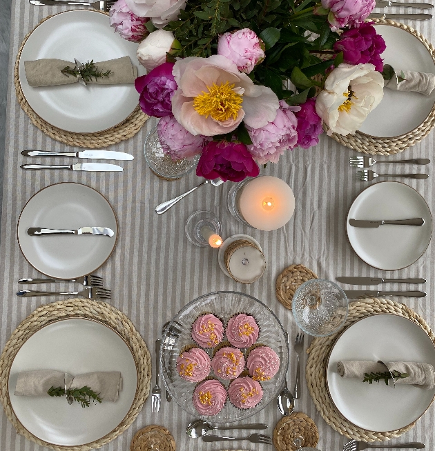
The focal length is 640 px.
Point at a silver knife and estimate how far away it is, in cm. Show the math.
Location: (79, 154)
Edges: (21, 153), (133, 157)
Size in the image = √((133 − 21)² + (157 − 153)²) = 112 px
Actual size ≈ 23.7 cm
Distance from the camera = focal length × actual size ÷ size in the image = 640 × 23.7 ÷ 112 = 135.4 cm
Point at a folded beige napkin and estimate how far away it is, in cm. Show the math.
Location: (57, 77)
Edges: (25, 73), (136, 72)
Size in the image = √((136 − 25)² + (73 − 72)²) = 111 px
Actual size ≈ 22.8 cm
Distance from the camera = focal length × actual size ÷ size in the image = 640 × 22.8 ÷ 111 = 131.5 cm
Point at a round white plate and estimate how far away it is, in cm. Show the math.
Location: (72, 360)
Edges: (50, 443), (94, 321)
Size in the image = √((94 − 50)² + (443 − 321)²) = 130 px
Actual size ≈ 26.9 cm
Distance from the camera = focal length × actual size ÷ size in the image = 640 × 26.9 ÷ 130 = 132.4 cm
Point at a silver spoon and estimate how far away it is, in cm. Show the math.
Location: (286, 394)
Edges: (286, 332), (286, 414)
Size in the image = 414 − 332 = 82 px
Actual size ≈ 17.6 cm
Distance from the camera = focal length × actual size ÷ size in the image = 640 × 17.6 ÷ 82 = 137.4 cm
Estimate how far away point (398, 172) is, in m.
1.41
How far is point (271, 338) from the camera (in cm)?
128.2
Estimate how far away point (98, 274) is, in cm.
136.6
